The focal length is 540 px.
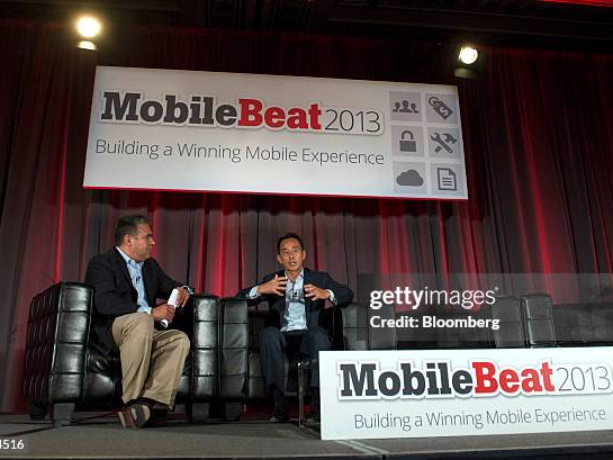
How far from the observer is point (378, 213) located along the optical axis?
3.62m

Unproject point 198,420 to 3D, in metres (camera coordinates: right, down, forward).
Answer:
(-0.45, 0.79, 2.22)

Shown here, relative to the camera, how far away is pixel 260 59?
3.73 m

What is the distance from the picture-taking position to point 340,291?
8.29ft

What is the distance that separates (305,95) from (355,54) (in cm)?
65

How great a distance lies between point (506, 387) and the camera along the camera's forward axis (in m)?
1.36

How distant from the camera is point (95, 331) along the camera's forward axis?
209cm

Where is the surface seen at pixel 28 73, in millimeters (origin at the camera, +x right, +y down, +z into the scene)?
(-1803, -1015, 3461)

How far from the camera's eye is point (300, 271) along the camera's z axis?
8.63 ft

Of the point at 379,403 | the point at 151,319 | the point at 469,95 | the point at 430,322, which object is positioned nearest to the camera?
the point at 379,403

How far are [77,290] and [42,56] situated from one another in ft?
7.22

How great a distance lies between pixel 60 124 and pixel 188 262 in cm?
121

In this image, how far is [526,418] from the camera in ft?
4.44

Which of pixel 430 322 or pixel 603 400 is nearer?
pixel 603 400

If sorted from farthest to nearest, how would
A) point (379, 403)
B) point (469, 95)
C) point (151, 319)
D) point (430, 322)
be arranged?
point (469, 95)
point (430, 322)
point (151, 319)
point (379, 403)

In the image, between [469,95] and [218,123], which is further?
[469,95]

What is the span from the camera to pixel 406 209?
3.66m

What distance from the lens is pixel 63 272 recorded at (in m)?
3.16

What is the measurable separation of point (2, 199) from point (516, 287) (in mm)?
3262

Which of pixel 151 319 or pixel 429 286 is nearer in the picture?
pixel 151 319

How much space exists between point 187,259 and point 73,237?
0.69 m

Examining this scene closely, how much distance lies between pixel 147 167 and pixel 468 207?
214 cm

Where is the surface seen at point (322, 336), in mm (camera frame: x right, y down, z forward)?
(66, 449, 2268)
